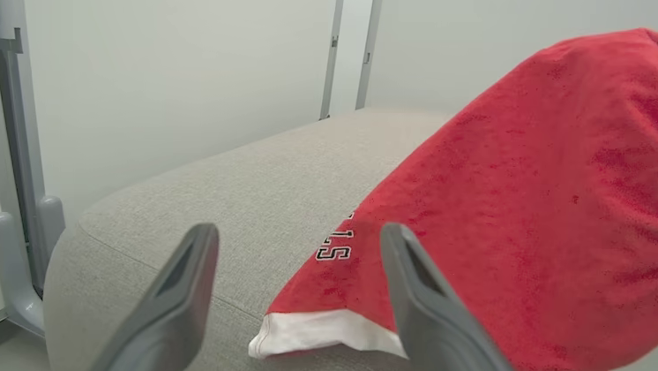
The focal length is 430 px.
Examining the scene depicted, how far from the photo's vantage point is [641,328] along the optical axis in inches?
6.60

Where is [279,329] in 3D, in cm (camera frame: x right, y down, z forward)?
(-3.5, 10.2, 29.8)

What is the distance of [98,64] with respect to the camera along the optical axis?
70.6 centimetres

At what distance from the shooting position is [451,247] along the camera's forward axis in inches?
9.14

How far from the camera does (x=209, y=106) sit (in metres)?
1.000

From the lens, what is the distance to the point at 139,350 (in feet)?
0.222

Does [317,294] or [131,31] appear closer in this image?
[317,294]

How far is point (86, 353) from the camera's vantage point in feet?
1.366

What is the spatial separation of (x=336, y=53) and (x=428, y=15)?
0.339 meters

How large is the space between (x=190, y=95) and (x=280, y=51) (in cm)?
36.6

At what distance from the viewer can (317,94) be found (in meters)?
1.482

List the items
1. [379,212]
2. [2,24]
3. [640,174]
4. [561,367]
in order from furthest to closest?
[2,24] > [379,212] > [561,367] > [640,174]

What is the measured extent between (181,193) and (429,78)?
1086mm

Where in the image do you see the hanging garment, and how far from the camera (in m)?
[544, 211], 0.201 m

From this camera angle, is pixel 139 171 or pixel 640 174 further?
pixel 139 171

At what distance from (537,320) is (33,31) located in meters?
0.714

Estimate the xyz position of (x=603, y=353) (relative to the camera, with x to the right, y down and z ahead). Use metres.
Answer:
(0.116, 0.071, 0.179)

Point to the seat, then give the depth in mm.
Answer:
(209, 192), 491 mm

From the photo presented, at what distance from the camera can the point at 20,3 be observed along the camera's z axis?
1.884ft
